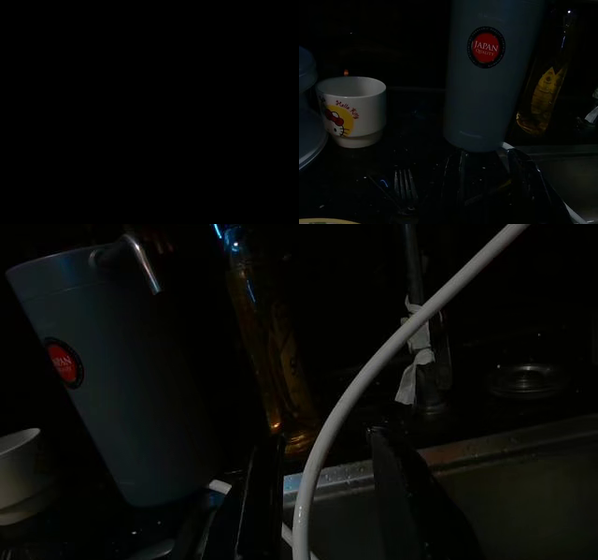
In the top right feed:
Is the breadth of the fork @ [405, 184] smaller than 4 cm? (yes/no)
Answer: Yes
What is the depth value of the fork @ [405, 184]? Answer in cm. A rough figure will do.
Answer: 25 cm
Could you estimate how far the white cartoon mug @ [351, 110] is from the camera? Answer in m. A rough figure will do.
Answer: 0.26 m
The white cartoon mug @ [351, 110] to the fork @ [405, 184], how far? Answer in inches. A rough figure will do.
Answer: 4 in
